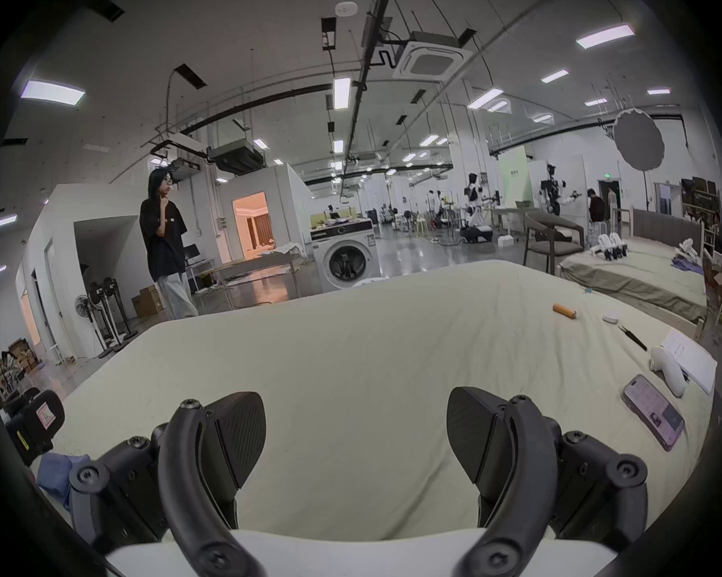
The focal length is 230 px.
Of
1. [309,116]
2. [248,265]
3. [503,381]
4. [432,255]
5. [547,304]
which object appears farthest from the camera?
[309,116]

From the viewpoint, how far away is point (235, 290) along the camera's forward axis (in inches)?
190.22

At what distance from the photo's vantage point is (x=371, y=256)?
2.134m

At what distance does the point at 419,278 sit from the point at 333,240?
125.0cm

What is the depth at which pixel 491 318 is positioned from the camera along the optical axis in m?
0.532

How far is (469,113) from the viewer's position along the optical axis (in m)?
5.305

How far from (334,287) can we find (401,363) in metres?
1.746

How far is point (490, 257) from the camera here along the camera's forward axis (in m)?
3.246

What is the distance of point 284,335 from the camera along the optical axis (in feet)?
2.177

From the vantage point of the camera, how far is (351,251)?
2.180m

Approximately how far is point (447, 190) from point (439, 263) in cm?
549.4

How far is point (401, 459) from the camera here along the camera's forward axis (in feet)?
0.796

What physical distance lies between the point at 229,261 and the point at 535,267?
7.527 meters

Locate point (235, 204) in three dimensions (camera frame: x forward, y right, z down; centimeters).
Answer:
(618.1, -400.6, -266.7)

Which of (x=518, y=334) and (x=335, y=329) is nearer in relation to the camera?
(x=518, y=334)

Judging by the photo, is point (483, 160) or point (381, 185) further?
point (381, 185)

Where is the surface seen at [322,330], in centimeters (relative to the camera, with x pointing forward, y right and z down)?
(65.8, -11.5, 12.5)

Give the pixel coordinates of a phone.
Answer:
(653, 411)
